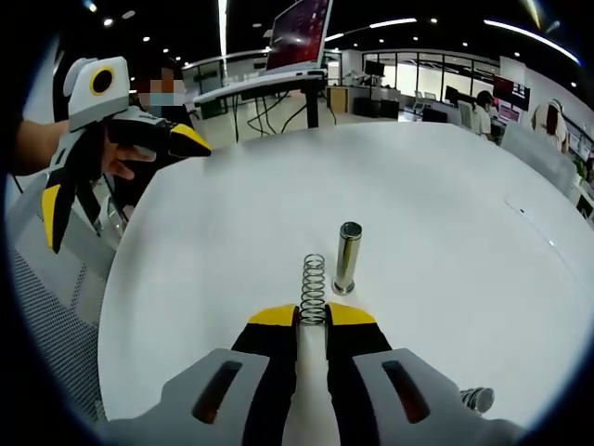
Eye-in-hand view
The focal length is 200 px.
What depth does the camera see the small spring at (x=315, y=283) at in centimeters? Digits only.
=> 13.8
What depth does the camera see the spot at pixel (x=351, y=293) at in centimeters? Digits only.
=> 13.0
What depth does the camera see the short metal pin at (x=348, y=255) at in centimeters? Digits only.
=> 10.6
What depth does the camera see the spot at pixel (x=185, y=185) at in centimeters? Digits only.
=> 28.5
